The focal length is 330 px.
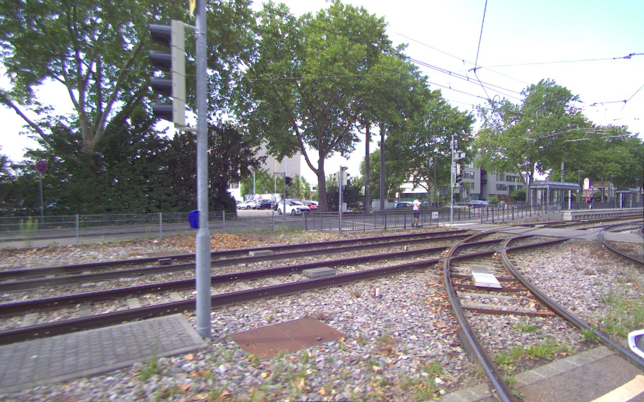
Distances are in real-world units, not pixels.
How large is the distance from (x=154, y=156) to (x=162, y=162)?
0.71 meters

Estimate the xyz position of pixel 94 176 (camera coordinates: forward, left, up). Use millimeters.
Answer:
(18910, 13174, 1506)

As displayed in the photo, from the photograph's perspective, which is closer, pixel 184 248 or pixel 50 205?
pixel 184 248

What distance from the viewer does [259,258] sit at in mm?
9108

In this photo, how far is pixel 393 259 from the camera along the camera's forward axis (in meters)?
7.89

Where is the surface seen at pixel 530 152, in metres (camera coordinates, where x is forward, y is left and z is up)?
(48.42, -30.25, 7.23)

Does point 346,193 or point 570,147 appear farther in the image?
point 570,147

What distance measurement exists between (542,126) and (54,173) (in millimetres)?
54381

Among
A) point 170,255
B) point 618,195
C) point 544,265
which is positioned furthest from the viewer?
point 618,195

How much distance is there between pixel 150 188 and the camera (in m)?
20.3

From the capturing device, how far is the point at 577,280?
6339mm

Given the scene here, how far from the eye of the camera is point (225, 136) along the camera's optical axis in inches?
916

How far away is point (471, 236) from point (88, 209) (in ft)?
66.0

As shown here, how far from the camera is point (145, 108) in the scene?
359 cm

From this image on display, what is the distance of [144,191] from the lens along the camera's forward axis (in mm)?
21341

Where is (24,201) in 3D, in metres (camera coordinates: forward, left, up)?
(18.70, 16.98, 0.12)

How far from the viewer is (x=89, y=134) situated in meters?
19.7

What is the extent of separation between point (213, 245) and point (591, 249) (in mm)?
12033

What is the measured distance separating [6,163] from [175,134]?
29.3ft

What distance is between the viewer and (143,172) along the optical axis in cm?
2044

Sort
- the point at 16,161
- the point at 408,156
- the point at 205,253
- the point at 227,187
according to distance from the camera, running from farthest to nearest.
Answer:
the point at 408,156 > the point at 227,187 > the point at 16,161 > the point at 205,253

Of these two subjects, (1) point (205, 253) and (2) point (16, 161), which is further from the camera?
(2) point (16, 161)

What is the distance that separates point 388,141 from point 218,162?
1848cm
